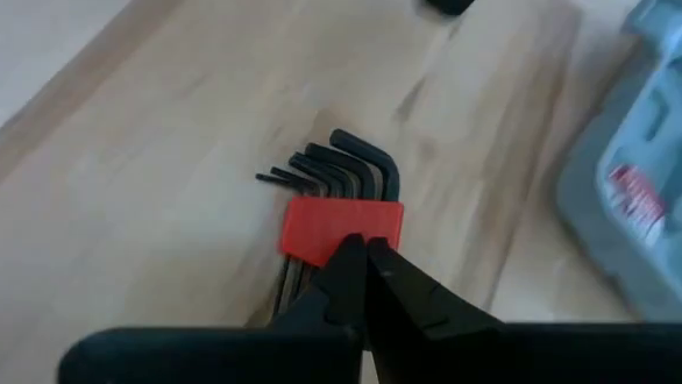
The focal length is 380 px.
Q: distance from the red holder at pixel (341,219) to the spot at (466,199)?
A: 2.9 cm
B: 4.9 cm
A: B
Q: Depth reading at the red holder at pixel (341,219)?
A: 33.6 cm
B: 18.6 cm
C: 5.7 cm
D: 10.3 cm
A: D
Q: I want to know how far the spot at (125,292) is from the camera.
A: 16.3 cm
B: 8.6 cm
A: B
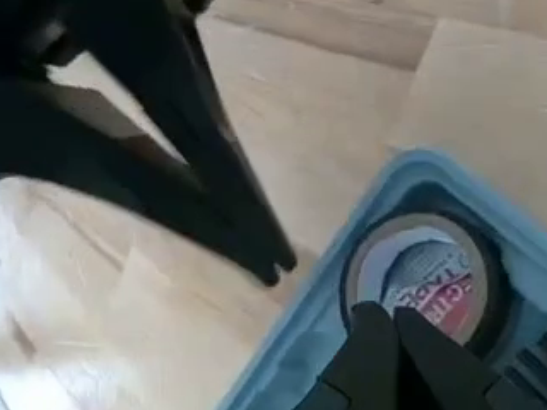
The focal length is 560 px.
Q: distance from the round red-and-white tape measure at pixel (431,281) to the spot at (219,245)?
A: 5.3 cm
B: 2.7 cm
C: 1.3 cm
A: A
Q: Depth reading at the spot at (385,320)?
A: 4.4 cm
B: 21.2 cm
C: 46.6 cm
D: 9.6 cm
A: D
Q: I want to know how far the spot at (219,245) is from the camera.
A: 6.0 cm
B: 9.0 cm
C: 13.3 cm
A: C
